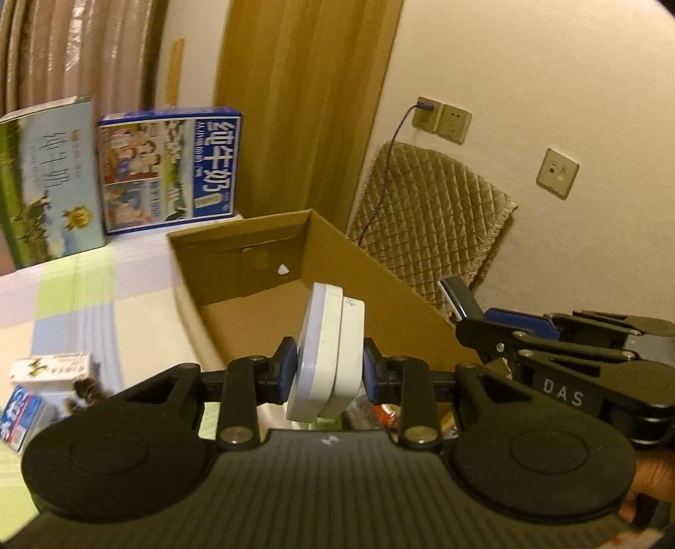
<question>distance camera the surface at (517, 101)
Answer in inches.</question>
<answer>Roughly 22.1 in.</answer>
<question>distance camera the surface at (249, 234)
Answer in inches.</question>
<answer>Roughly 16.1 in.</answer>
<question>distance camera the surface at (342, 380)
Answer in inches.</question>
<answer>Roughly 4.9 in.</answer>
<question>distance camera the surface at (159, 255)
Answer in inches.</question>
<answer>Roughly 19.8 in.</answer>
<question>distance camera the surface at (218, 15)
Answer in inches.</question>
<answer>Roughly 19.7 in.</answer>
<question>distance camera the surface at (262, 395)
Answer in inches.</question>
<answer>Roughly 3.8 in.</answer>
